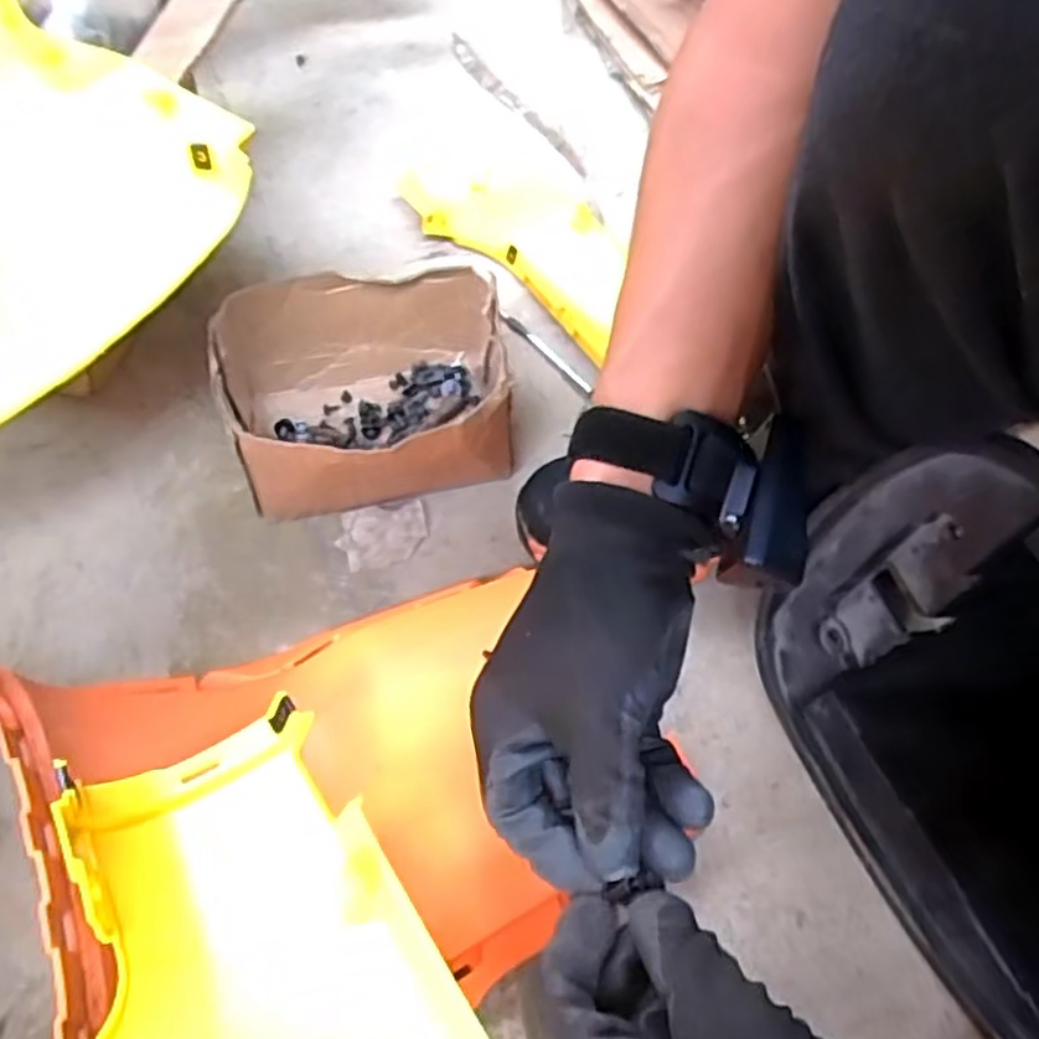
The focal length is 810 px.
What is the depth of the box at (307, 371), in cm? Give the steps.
Opposite edges: (211, 386), (511, 386)
True size ≈ 21.5 cm
Size in the image = 511 − 211 = 300 px
Distance = focal length × true size / size in the image = 810 × 21.5 / 300 = 58.0 cm
